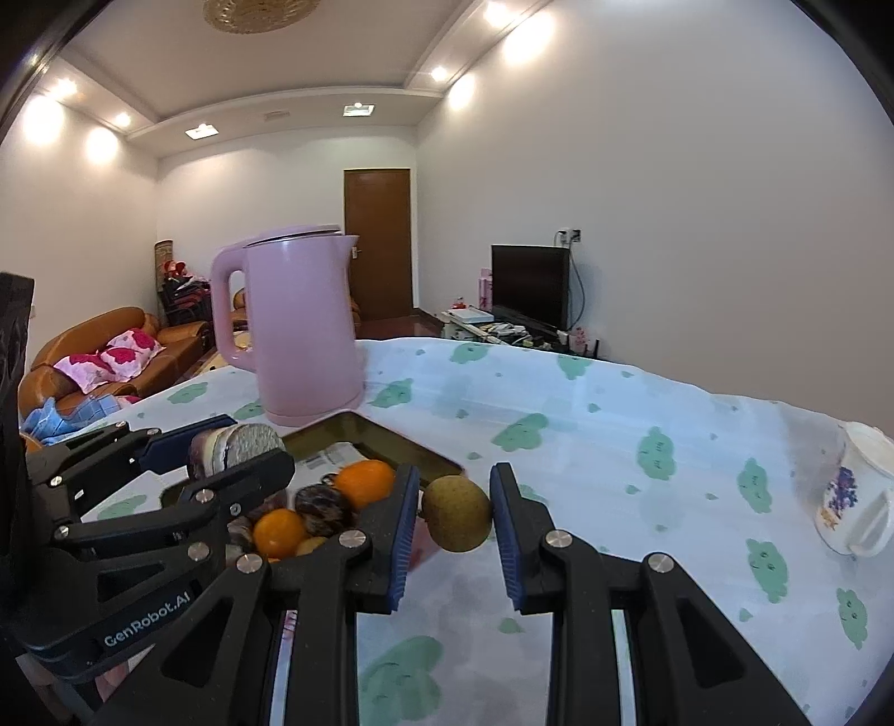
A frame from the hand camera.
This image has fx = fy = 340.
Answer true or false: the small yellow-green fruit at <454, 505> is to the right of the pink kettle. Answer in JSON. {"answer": "true"}
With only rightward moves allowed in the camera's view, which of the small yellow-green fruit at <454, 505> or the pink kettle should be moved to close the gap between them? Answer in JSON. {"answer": "the pink kettle"}
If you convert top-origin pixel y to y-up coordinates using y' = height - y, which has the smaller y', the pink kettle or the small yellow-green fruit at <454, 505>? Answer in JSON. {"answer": "the small yellow-green fruit"}
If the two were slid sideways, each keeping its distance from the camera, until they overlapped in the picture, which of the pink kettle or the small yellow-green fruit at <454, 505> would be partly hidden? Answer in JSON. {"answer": "the pink kettle"}
